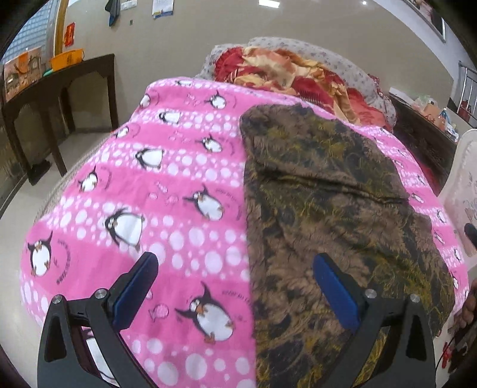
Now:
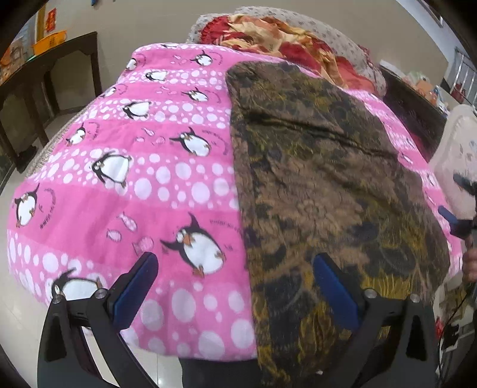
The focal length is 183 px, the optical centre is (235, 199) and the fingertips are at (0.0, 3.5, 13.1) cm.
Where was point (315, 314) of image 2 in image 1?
[312, 373]
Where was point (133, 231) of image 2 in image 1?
[149, 298]
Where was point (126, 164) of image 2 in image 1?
[140, 225]
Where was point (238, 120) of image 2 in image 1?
[252, 178]
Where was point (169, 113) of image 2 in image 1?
[182, 165]
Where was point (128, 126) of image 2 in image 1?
[140, 178]
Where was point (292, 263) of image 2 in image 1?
[296, 331]
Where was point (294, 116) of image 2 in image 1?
[308, 170]
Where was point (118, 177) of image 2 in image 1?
[132, 239]
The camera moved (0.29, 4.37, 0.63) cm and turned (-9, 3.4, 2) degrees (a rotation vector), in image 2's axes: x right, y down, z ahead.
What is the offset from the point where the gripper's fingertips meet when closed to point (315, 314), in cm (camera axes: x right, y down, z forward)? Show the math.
Match in image 1: (312, 373)
Lens distortion: too large to triangulate
Depth by eye ≈ 11.5 cm
Right of the camera ≈ 6.3 cm
Down from the camera ≈ 9.0 cm
Offset = (right, down, depth) - fingertips = (6.3, 9.0, 11.5) - (0.0, 3.5, 13.1) = (6.3, 5.5, -1.6) cm
Between the fingers? no
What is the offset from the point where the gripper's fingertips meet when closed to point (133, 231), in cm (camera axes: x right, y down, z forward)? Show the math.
Match in image 1: (149, 298)
Lens distortion: too large to triangulate
Depth by eye ≈ 13.7 cm
Right of the camera ≈ -8.7 cm
Down from the camera ≈ 2.6 cm
Offset = (right, down, depth) - fingertips = (-8.7, 2.6, 13.7) - (0.0, 3.5, 13.1) = (-8.7, -0.9, 0.6) cm
Between the fingers? no
